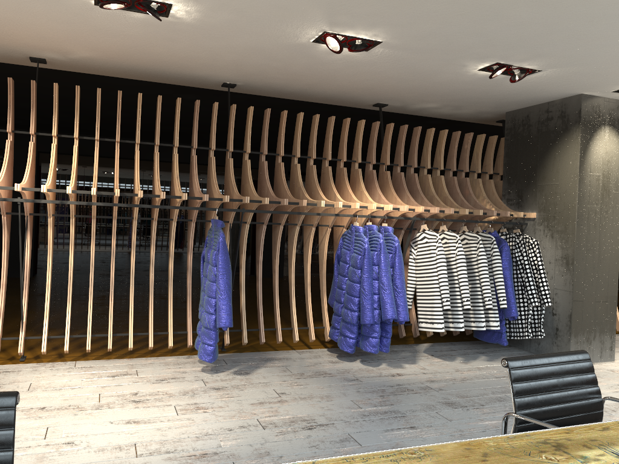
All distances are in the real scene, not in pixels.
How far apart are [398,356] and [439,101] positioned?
287cm

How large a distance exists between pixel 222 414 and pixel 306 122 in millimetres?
5604

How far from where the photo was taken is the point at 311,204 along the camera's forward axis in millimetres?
5153

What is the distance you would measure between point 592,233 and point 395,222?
2.03m

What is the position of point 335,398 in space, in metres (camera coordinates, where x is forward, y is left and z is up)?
(4.13, -0.20, -1.36)

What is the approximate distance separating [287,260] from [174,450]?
32.4 ft

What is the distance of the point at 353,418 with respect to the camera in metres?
3.72

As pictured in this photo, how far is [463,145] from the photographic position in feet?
21.7

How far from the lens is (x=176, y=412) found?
3691 mm

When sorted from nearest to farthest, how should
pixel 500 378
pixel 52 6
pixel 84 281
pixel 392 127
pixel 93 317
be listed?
1. pixel 52 6
2. pixel 500 378
3. pixel 392 127
4. pixel 93 317
5. pixel 84 281

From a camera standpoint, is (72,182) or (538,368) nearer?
(538,368)

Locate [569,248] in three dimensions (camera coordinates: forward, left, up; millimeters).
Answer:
(5549, -2688, -267)

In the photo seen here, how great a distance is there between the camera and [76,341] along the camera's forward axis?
222 inches

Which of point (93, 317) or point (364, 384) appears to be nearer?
point (364, 384)

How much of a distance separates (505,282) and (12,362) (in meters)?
4.81

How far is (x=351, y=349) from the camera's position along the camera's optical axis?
5185 mm

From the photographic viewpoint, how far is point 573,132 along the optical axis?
555cm

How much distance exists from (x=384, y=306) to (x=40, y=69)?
4519 millimetres

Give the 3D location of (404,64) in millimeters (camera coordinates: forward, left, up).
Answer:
(4747, -843, 1399)

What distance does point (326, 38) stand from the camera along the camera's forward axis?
13.7 ft

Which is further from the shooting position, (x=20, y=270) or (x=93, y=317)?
(x=93, y=317)

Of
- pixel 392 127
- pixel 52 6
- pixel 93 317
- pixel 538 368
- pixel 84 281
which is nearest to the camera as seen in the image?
pixel 538 368

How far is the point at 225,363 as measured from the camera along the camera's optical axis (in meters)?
4.99
